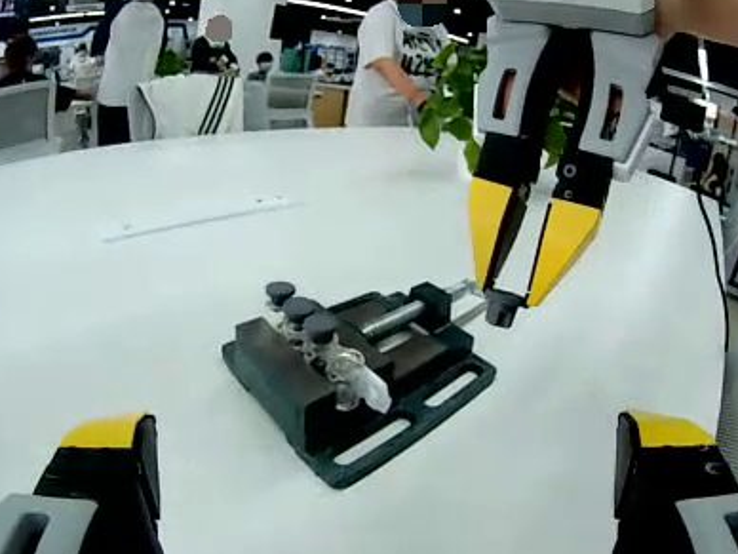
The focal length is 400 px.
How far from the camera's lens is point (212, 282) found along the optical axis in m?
0.364

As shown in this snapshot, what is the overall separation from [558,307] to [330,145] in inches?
30.06

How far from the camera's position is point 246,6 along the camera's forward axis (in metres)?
3.652

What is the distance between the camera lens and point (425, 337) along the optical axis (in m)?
0.276

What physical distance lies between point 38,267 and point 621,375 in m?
0.586

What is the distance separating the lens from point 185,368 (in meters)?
0.255

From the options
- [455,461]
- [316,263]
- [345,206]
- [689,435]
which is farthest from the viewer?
[345,206]

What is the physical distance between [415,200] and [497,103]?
49.1 centimetres

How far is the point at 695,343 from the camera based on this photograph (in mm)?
338

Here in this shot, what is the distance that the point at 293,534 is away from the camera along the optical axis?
16.3cm

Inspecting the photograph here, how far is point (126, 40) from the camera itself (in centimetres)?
147.3

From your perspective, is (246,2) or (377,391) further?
(246,2)

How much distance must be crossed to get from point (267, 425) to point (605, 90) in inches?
9.85

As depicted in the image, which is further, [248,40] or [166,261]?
[248,40]

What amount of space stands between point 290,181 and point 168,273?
35.5cm

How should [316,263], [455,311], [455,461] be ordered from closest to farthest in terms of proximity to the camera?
[455,461] → [455,311] → [316,263]

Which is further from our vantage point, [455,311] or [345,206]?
[345,206]

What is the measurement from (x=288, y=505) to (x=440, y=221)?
467 mm

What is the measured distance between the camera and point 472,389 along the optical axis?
0.263 m

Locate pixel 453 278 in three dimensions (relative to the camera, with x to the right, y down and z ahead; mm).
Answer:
(89, 2, 418)

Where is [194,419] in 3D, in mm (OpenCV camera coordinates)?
(-105, 88, 218)

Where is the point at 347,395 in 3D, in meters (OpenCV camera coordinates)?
(-0.012, 0.063, 0.207)

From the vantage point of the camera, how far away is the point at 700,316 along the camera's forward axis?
395mm
